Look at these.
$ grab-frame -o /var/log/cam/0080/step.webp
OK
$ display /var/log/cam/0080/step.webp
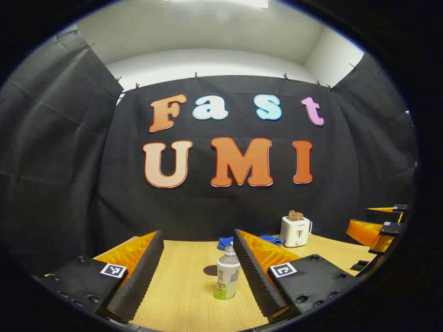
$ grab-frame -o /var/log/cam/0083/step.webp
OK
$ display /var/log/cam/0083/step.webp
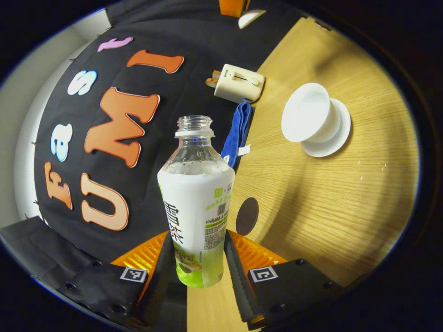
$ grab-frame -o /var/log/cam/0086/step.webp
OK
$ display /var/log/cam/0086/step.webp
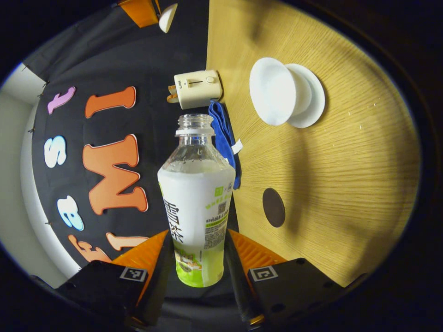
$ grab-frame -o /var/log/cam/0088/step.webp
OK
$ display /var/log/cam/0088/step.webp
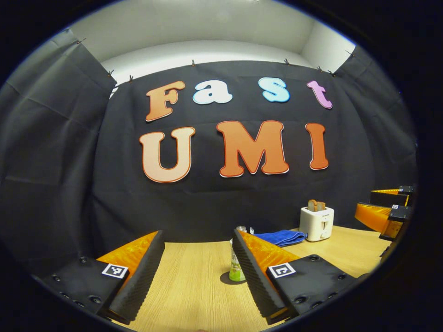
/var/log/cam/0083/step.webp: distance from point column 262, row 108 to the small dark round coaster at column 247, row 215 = 0.349 m
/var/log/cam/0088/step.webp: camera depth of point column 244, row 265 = 0.098 m
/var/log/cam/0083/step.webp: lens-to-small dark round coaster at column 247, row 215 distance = 0.299 m
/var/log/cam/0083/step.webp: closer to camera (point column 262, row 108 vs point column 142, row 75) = point column 262, row 108
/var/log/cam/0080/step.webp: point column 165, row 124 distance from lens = 0.920 m
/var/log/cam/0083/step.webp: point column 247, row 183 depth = 0.372 m
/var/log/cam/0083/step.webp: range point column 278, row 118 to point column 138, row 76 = 0.652 m
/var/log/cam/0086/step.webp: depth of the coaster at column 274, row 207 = 0.284 m
